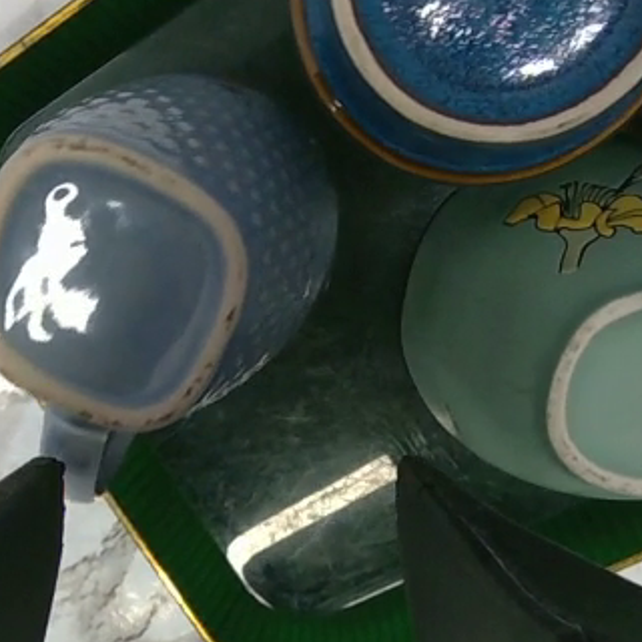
Camera distance of the dark-blue mug at (484,31)?
(1) 205 millimetres
(2) 109 millimetres
(3) 383 millimetres
(2) 109 millimetres
Does the TCP fall short of the green tray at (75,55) after 70 millimetres along its heading?
(1) No
(2) Yes
(2) Yes
In order to align with the green tray, should the arm translate left or right?
(1) right
(2) left
(2) left
If I wanted my jaws lined up with the dark-blue mug at (484,31), how far would I slide sideways?
(1) right: 38 millimetres
(2) left: 38 millimetres
(1) right: 38 millimetres
